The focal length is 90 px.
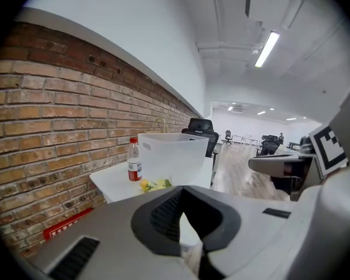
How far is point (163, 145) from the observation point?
0.30 m

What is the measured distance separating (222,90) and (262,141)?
3806mm

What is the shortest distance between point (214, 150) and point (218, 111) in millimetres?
4109

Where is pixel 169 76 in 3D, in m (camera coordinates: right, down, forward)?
(-0.048, -0.595, 0.744)

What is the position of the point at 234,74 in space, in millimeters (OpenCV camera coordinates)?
(1981, -2248, 2344)

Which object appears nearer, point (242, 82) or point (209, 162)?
point (209, 162)

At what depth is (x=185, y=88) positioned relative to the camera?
114.0 cm

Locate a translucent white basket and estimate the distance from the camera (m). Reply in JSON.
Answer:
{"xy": [173, 155], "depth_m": 0.322}

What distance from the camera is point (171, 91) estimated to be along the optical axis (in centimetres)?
93.0

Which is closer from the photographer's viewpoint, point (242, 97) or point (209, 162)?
point (209, 162)

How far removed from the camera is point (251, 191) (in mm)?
1293

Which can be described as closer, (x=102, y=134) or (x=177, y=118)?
(x=102, y=134)

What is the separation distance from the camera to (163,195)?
81 millimetres

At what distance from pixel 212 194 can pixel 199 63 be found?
245.0 centimetres

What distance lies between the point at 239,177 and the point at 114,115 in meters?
2.54

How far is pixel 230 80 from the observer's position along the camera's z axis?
96.04 inches

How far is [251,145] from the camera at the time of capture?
433.0 centimetres

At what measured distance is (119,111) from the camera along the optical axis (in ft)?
1.74
